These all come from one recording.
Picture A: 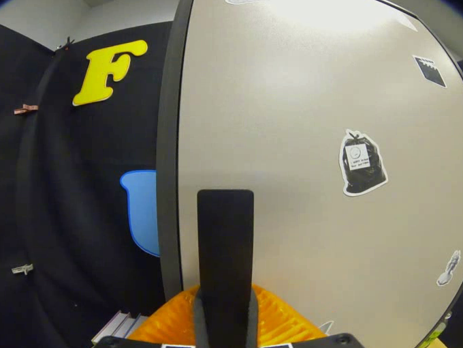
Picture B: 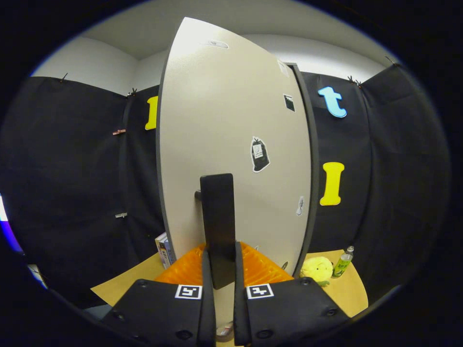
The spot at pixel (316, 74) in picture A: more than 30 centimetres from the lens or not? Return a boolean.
false
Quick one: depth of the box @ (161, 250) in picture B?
Judging by eye, the box @ (161, 250) in picture B is 57.6 centimetres from the camera.
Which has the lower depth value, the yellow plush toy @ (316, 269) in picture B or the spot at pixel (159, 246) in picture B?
The yellow plush toy @ (316, 269) in picture B and the spot at pixel (159, 246) in picture B differ in depth, and the closer of them is the yellow plush toy @ (316, 269) in picture B.
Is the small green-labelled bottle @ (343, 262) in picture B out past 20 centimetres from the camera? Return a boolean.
true
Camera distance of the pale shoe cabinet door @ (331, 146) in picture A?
The range from the camera to the pale shoe cabinet door @ (331, 146) in picture A is 14.0 centimetres.
